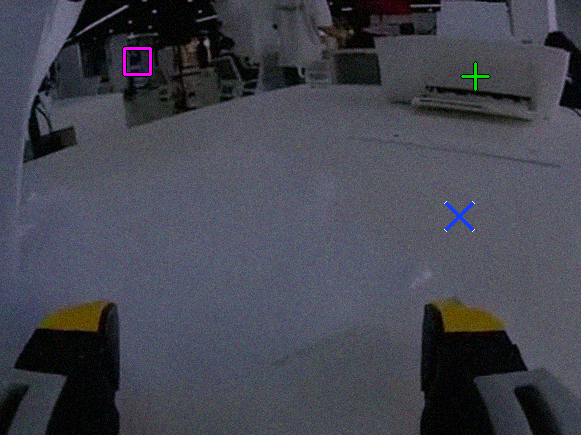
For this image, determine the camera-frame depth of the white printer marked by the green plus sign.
52.7 centimeters
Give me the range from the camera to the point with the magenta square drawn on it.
405.7 centimeters
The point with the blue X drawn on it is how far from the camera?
21.1 centimeters
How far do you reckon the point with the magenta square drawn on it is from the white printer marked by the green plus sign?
492.2 centimeters
